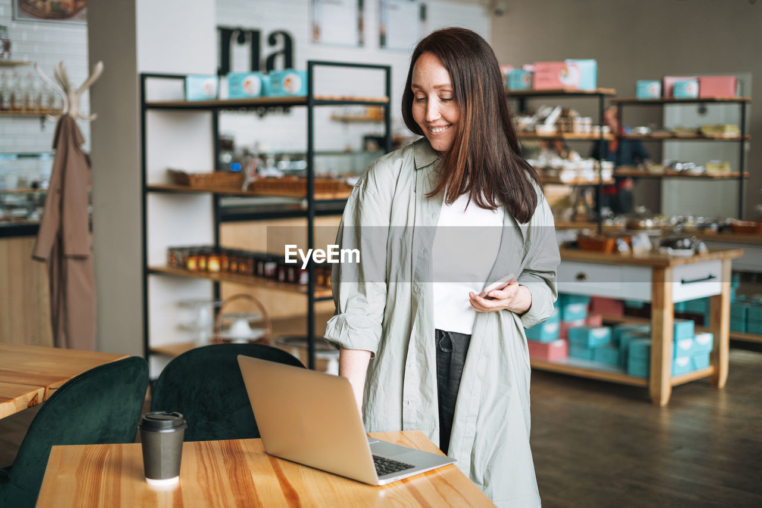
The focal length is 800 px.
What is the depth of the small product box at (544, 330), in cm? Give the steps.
Endpoints: (525, 330), (559, 332)
Actual span ≈ 21.9 cm
Apparent span = √((559 − 525)² + (332 − 330)²) = 34 px
Depth = focal length × actual span / apparent span = 800 × 21.9 / 34 = 515.3 cm
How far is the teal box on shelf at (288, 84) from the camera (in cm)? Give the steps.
Endpoints: (264, 83), (307, 82)
Actual span ≈ 21.1 cm
Apparent span = √((307 − 264)² + (83 − 82)²) = 43 px
Depth = focal length × actual span / apparent span = 800 × 21.1 / 43 = 392.6 cm
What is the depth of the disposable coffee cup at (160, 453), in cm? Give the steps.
Endpoints: (162, 411), (162, 486)
Actual span ≈ 13.4 cm
Apparent span = 486 − 411 = 75 px
Depth = focal length × actual span / apparent span = 800 × 13.4 / 75 = 142.9 cm
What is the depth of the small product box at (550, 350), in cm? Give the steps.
Endpoints: (528, 350), (567, 349)
Actual span ≈ 25.3 cm
Apparent span = √((567 − 528)² + (350 − 349)²) = 39 px
Depth = focal length × actual span / apparent span = 800 × 25.3 / 39 = 519.0 cm
